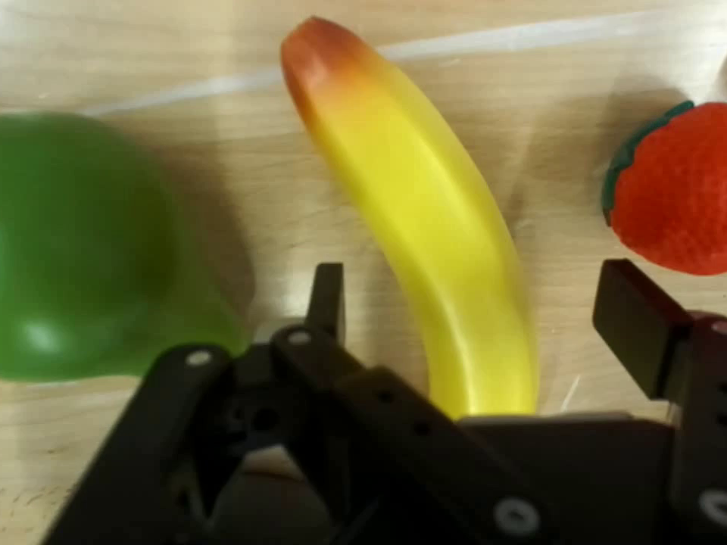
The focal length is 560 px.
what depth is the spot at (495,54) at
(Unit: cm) 15.7 cm
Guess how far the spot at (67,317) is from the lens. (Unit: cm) 12.8 cm
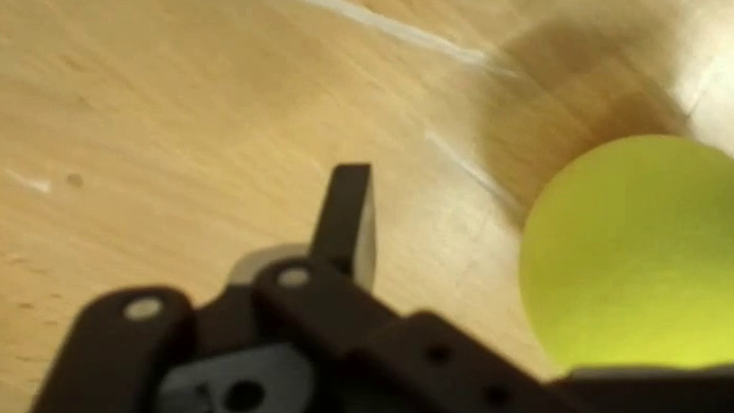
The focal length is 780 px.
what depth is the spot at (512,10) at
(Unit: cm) 16.6 cm
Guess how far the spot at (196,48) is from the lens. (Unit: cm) 17.5 cm
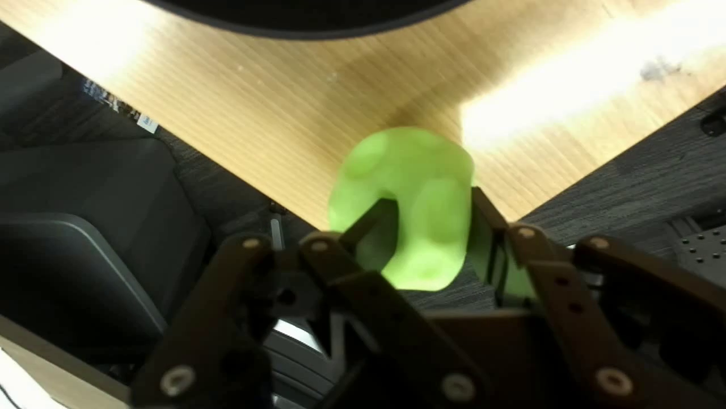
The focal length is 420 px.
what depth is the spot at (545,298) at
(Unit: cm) 9.1 cm
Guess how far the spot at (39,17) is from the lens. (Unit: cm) 18.8 cm
